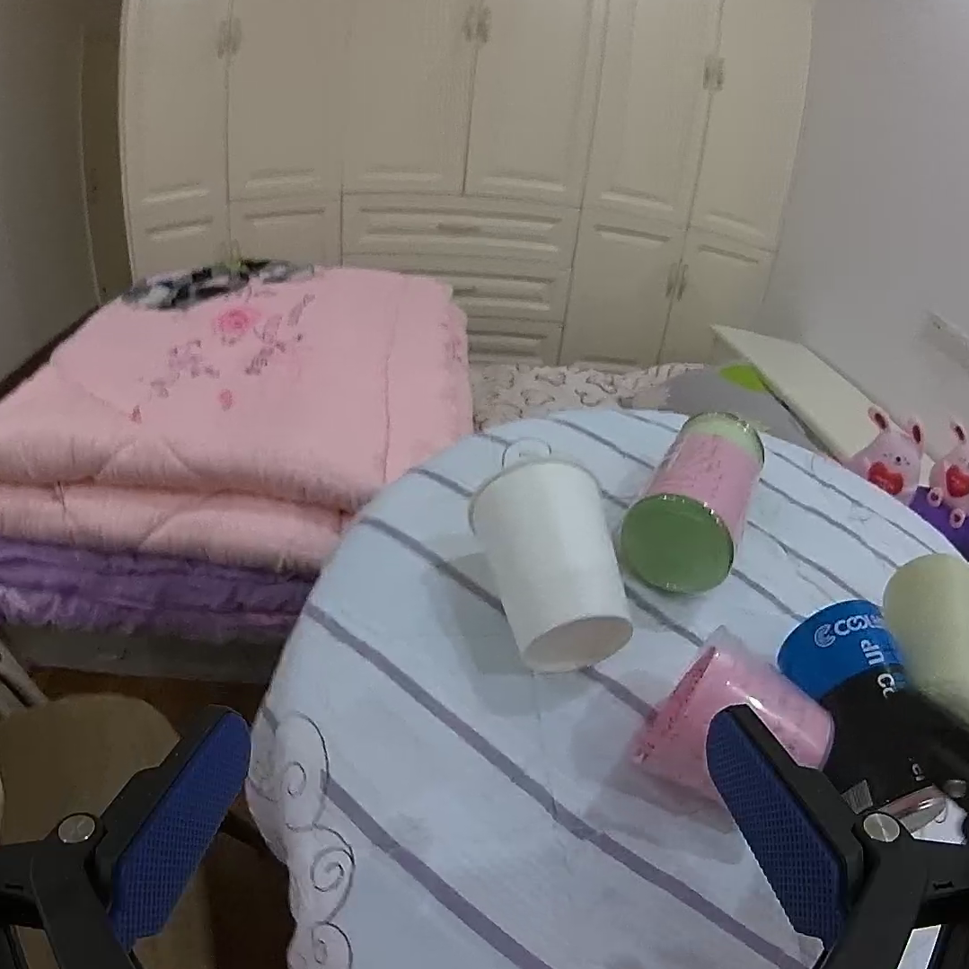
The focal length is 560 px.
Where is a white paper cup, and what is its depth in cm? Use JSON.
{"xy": [539, 521], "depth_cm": 25.1}
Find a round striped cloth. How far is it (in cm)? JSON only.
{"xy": [533, 934], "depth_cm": 16.5}
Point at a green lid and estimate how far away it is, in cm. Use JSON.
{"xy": [678, 545], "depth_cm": 28.6}
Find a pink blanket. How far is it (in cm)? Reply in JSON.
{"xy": [229, 427], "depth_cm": 69.3}
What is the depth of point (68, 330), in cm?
237.5
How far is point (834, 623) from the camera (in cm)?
22.3
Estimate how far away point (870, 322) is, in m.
1.247
